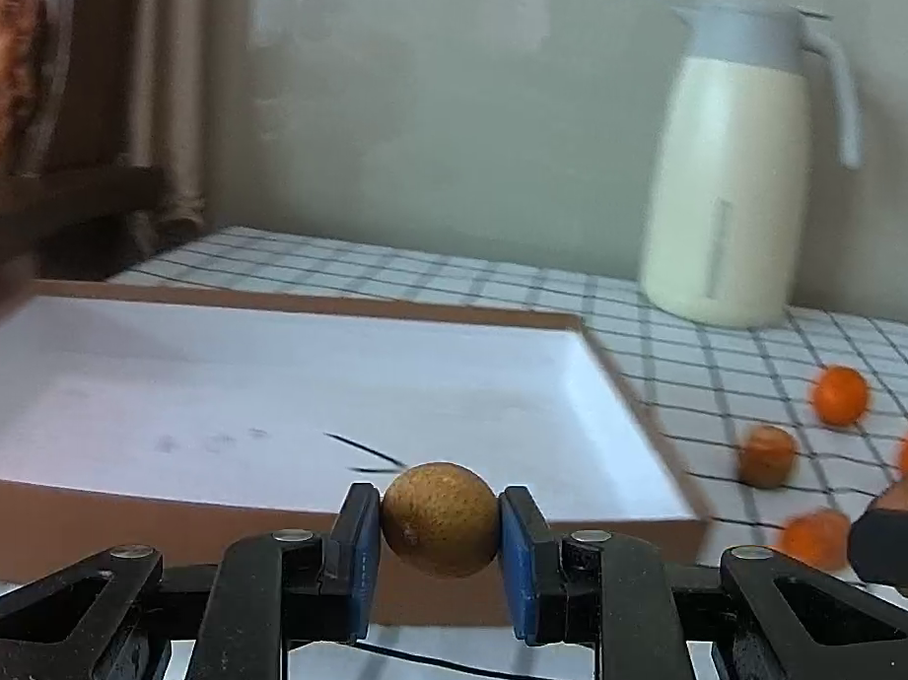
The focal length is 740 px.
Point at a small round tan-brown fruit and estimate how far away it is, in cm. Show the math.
Pixel: (438, 510)
Opposite edges: (440, 462), (440, 577)
Span in the image = 577 - 462 = 115 px
Real span ≈ 2.2 cm
Depth = focal length * real span / span in the image = 740 * 2.2 / 115 = 14.2 cm
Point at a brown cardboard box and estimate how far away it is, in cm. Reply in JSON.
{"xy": [185, 422], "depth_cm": 35.2}
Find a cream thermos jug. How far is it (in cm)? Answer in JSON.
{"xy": [728, 195], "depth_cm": 54.2}
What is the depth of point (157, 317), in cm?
40.8
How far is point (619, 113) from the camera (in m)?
0.676
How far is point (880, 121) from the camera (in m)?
0.613
